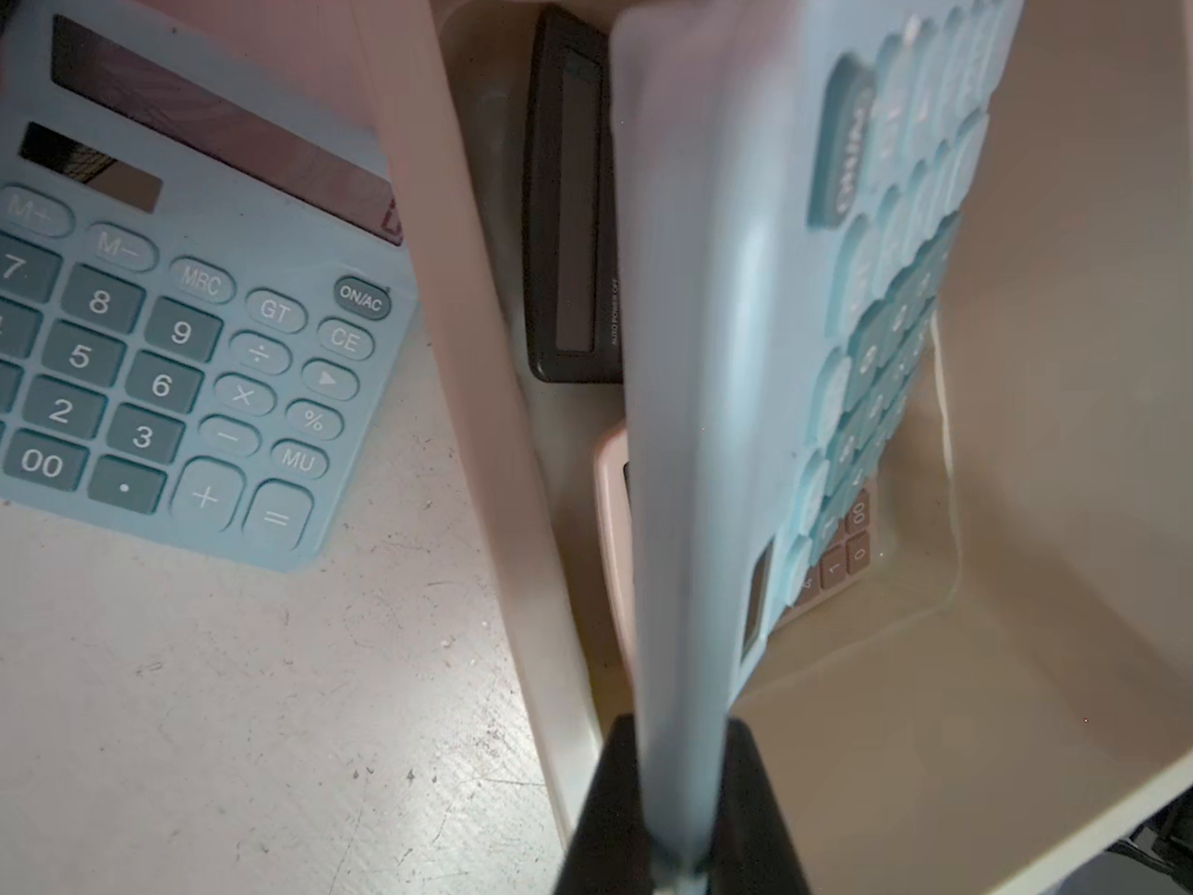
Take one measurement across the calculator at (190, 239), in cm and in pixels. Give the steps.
True size ~ 14.4 cm
Opposite edges: (106, 526), (243, 62)
Apparent size = sqrt((243 - 106)**2 + (526 - 62)**2) = 484 px
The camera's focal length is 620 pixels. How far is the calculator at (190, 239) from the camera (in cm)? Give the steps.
Depth = focal length * true size / apparent size = 620 * 14.4 / 484 = 18.4 cm
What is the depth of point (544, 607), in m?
0.131
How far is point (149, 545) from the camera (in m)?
0.214
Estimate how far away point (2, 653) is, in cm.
20.2
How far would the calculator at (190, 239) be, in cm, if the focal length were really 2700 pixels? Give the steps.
Depth = focal length * true size / apparent size = 2700 * 14.4 / 484 = 80.3 cm
